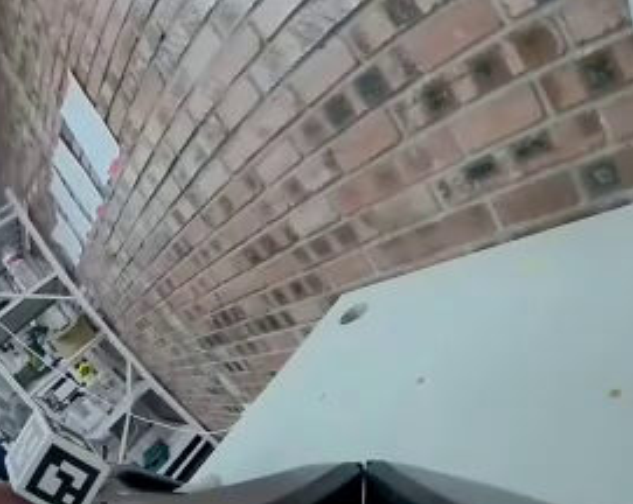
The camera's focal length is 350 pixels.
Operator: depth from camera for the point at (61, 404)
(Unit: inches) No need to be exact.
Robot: 72 in
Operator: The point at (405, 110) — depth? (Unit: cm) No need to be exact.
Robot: 47 cm
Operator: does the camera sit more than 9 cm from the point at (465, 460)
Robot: yes
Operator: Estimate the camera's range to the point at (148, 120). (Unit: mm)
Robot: 797 mm
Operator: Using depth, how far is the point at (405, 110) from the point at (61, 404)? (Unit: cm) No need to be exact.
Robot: 243 cm
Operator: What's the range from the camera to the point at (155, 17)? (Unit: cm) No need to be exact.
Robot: 63 cm
